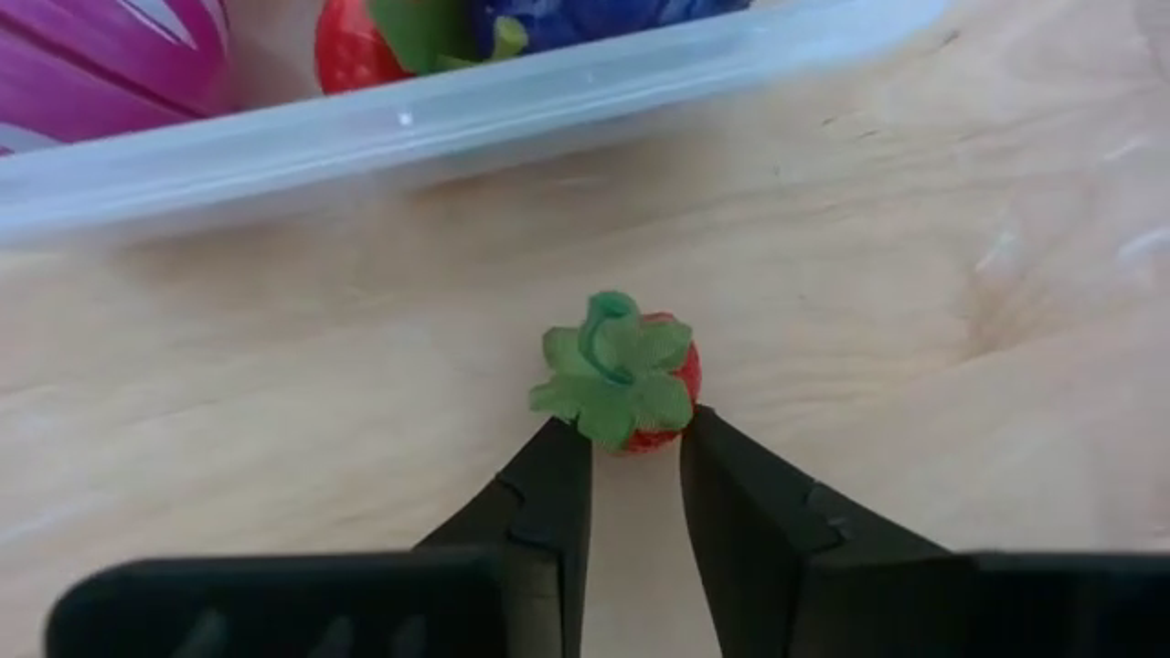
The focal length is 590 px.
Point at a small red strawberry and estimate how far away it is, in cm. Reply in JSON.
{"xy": [618, 390], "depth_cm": 9.5}
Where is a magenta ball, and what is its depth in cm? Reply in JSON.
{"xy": [116, 70], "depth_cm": 7.8}
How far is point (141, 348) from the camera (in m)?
0.113
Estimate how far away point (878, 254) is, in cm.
12.7
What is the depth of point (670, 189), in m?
0.125
